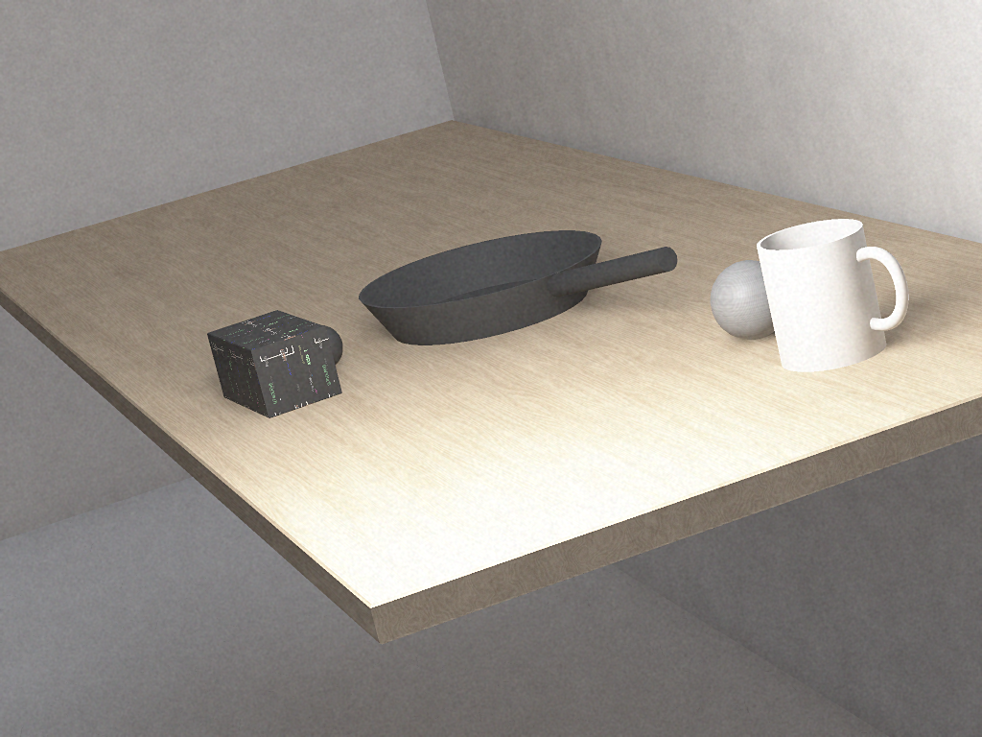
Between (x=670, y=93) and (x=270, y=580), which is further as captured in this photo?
(x=270, y=580)

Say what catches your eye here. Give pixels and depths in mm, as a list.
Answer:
- ball (742, 301): 2124 mm
- mug (827, 295): 2007 mm

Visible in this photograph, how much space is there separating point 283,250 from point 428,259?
1.585 feet

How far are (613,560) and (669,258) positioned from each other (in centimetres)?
49.7

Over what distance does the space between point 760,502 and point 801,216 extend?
783 mm

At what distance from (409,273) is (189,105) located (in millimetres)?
1985

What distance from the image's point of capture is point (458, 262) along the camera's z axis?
2570 mm

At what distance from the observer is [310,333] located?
7.500 feet

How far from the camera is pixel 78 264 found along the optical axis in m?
3.24

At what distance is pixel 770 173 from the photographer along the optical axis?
2.70 m

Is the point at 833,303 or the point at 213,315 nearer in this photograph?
the point at 833,303

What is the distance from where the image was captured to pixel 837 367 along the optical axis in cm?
202.2

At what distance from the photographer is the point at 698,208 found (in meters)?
2.71

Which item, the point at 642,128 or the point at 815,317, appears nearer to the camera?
the point at 815,317

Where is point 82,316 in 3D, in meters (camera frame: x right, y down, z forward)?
(-0.464, -0.059, 2.916)

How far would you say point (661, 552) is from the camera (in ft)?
11.13

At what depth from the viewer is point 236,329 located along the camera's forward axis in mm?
2360

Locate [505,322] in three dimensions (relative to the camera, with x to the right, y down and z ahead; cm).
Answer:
(1.4, -4.2, 237.4)
